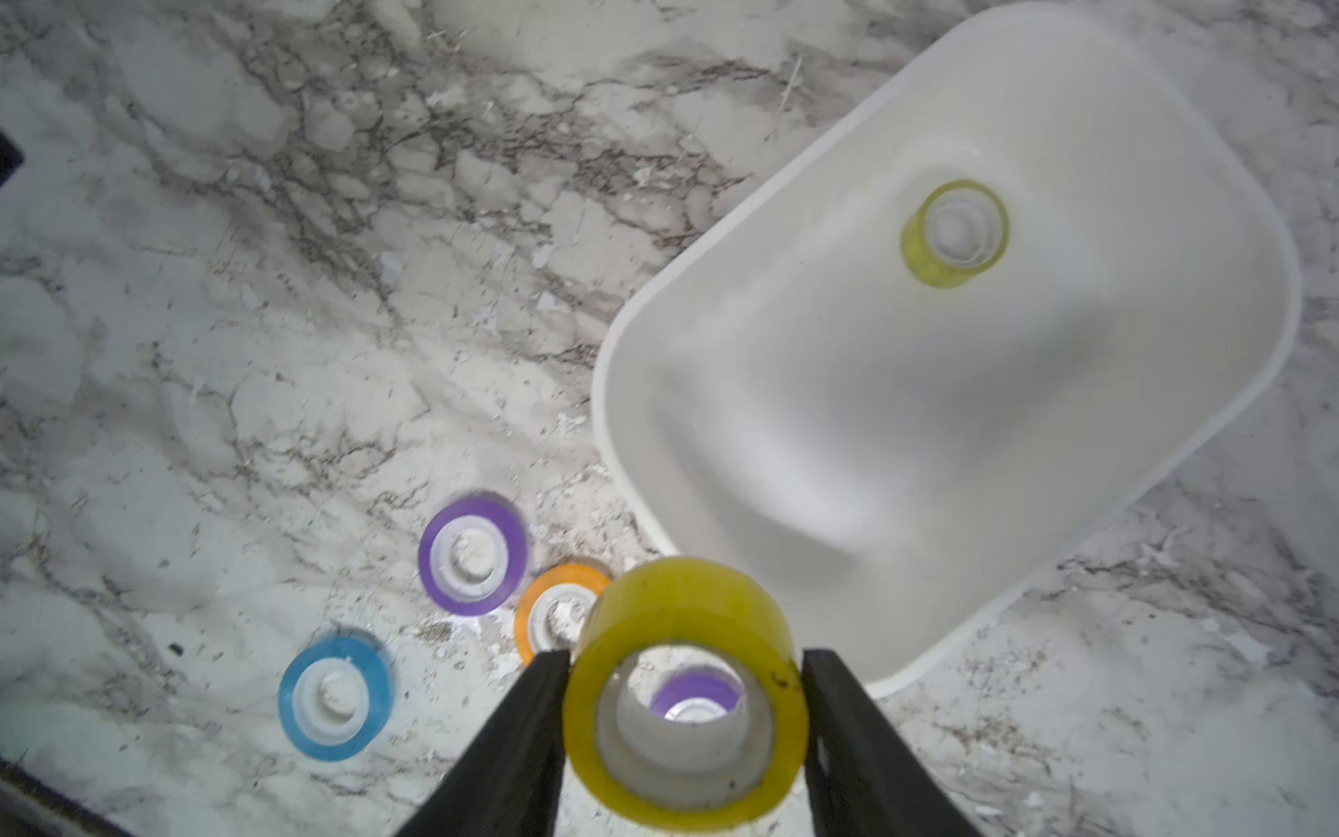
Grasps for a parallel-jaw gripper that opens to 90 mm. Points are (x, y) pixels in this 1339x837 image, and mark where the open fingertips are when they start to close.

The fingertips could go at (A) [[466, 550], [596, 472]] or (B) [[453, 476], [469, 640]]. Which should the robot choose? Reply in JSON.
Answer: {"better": "B", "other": "slips"}

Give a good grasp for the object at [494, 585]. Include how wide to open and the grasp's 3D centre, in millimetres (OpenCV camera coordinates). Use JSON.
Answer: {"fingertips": [[399, 594], [544, 511]], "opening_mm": 85, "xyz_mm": [-102, 65, 236]}

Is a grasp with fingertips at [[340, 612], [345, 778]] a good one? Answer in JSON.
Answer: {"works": true}

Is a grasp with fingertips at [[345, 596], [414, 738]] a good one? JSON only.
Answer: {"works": false, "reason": "slips"}

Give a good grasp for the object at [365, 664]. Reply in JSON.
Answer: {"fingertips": [[301, 628], [378, 764]]}

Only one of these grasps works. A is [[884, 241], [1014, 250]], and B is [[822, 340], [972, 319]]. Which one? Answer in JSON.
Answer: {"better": "A", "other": "misses"}

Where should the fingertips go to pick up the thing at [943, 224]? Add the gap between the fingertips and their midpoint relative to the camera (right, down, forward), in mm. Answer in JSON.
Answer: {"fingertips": [[886, 242], [1012, 240]], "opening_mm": 57, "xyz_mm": [131, -77, 222]}

